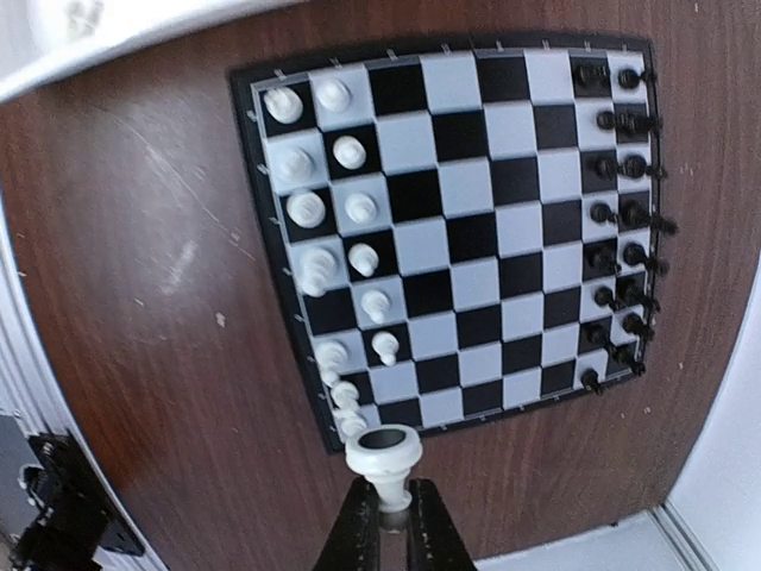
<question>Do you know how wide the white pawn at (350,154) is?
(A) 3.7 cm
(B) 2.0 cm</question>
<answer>B</answer>
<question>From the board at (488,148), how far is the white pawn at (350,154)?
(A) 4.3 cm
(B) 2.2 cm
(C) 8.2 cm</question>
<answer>C</answer>
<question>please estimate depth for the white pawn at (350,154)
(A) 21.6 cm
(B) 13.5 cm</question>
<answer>A</answer>
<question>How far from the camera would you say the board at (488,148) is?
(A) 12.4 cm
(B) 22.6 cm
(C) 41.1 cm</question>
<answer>B</answer>
